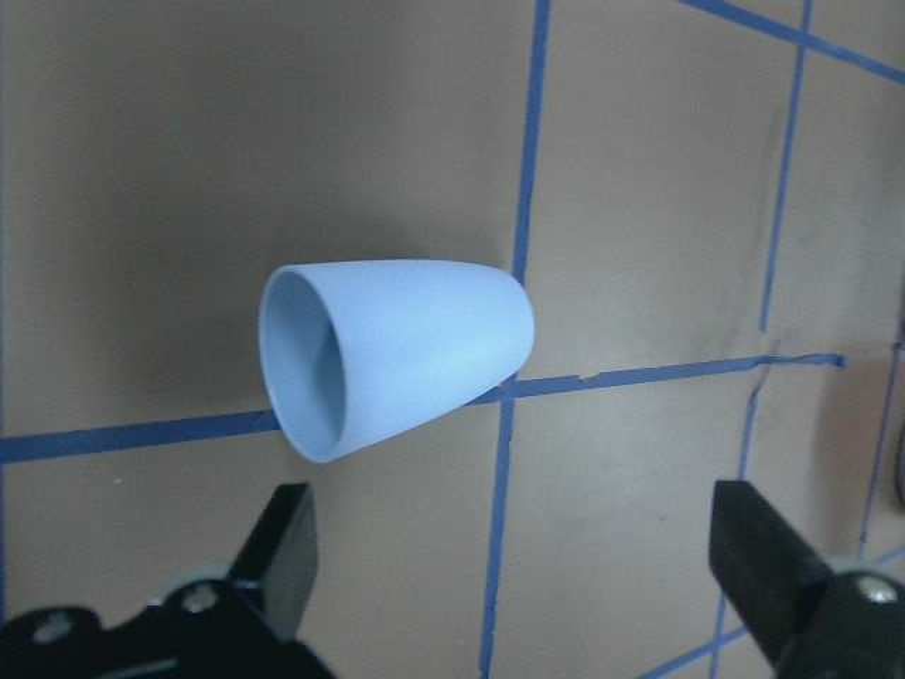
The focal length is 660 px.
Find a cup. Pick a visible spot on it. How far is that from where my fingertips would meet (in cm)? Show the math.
Where the fingertips would meet: pixel (511, 497), depth ≈ 15.9 cm
Cup: pixel (375, 347), depth ≈ 23.1 cm
Ahead = object depth - fingertip depth = 23.1 - 15.9 = 7.2 cm
Right of the fingertips ≈ -4.2 cm
Down from the fingertips ≈ -3.5 cm
Straight-line distance = √(ahead² + right² + down²) = √(7.2² + (-4.2)² + (-3.5)²) = 9.0 cm
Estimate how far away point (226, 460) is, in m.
0.286
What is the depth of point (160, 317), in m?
0.261
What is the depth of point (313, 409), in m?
0.282
